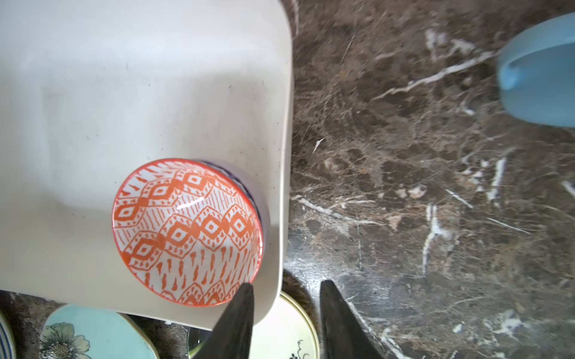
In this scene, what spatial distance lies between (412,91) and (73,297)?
376 mm

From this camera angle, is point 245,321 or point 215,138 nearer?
point 245,321

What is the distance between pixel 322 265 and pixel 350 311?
16.6cm

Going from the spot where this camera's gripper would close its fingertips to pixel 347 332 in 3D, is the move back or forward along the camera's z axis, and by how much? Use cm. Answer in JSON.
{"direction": "back", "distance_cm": 3.0}

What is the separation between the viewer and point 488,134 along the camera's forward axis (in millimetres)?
189

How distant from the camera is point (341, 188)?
21.6cm

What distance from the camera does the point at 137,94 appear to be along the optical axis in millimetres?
233

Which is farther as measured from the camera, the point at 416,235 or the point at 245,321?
the point at 416,235

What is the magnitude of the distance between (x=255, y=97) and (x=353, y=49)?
4.22 inches

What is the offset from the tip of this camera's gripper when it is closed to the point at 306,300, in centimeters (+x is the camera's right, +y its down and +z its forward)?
(2.4, 8.5, 14.3)

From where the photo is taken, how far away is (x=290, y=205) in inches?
8.91

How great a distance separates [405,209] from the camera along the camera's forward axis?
0.209 m

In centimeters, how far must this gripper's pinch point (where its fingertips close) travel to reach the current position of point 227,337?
3.6

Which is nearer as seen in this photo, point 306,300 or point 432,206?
point 432,206

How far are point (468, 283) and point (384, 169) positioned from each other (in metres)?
0.141

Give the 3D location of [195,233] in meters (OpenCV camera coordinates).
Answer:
(-0.091, 0.052, 0.201)

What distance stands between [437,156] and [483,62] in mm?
86

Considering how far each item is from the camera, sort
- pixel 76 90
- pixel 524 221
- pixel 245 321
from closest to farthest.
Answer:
pixel 245 321, pixel 524 221, pixel 76 90

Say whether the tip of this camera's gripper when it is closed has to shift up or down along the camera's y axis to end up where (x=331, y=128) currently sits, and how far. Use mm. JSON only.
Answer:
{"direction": "up", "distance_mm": 98}

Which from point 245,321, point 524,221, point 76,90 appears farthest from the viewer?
point 76,90

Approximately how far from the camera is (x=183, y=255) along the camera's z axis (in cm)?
19.3

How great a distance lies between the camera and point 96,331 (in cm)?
28.5

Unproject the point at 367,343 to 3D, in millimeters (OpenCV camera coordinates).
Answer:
(24, 47, 60)

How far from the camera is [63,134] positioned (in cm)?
25.6

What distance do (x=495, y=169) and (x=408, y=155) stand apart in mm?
79

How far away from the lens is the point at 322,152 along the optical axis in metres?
0.214

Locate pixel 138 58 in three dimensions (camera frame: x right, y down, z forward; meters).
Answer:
(-0.167, -0.126, 0.226)
